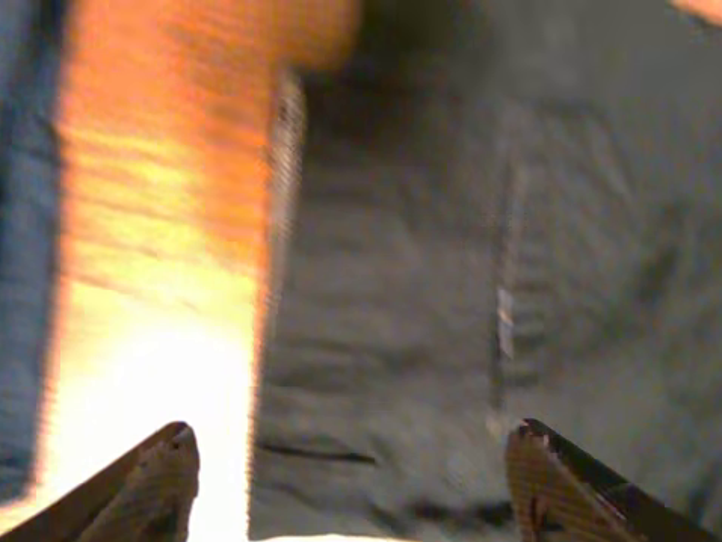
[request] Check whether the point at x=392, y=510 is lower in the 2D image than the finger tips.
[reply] Yes.
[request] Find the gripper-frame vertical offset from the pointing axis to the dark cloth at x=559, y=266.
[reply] The gripper should go 3.0 cm down.
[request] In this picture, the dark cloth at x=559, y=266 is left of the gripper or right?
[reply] Should be right.
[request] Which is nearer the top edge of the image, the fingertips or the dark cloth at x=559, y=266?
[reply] The dark cloth at x=559, y=266 is nearer the top of the image than the fingertips.
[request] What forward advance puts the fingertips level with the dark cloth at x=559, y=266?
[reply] Close to 14.6 cm.
